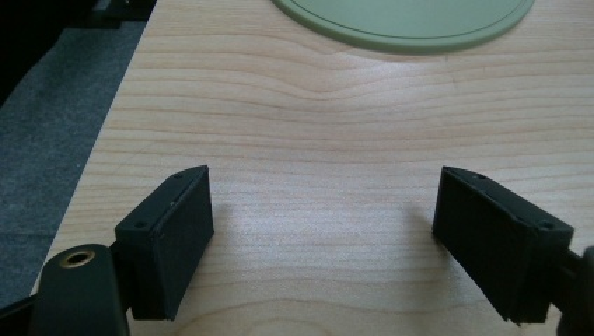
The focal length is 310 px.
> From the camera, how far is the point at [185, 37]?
It's 0.149 meters away.
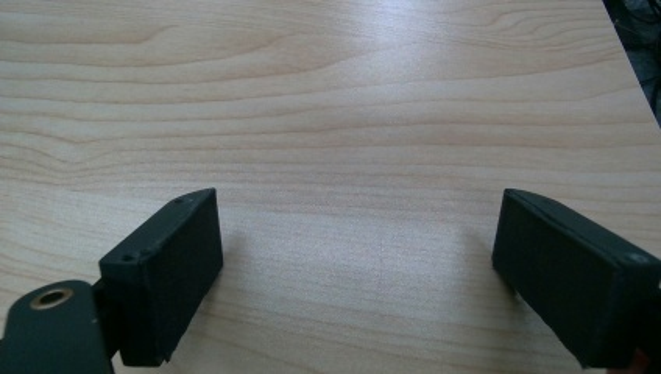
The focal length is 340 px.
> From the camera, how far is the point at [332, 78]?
It's 0.139 meters away.
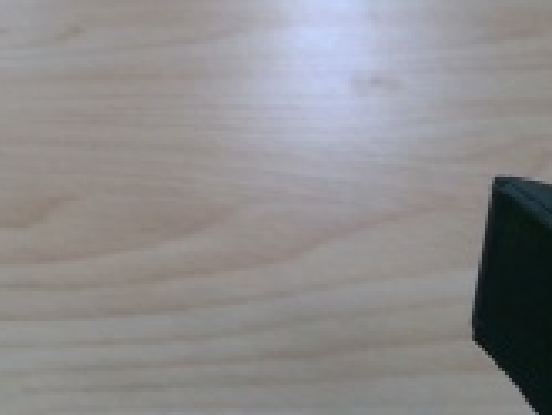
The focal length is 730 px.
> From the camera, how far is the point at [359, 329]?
It's 0.199 meters away.
